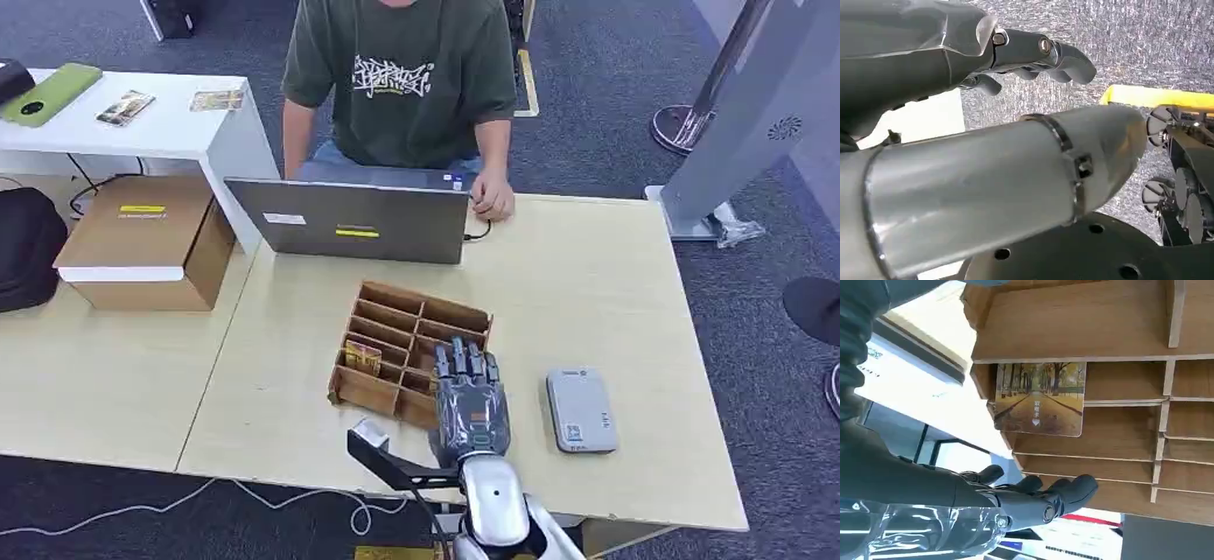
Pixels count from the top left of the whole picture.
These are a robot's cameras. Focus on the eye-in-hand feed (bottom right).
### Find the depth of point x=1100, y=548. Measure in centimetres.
620.1 centimetres.

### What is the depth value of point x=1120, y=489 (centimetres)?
21.1 centimetres.

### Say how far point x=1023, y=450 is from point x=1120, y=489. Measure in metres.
0.090 metres.

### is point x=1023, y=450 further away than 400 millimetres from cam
No.

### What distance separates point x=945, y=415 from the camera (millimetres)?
482 millimetres.

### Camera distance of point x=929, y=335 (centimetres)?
25.9 centimetres.

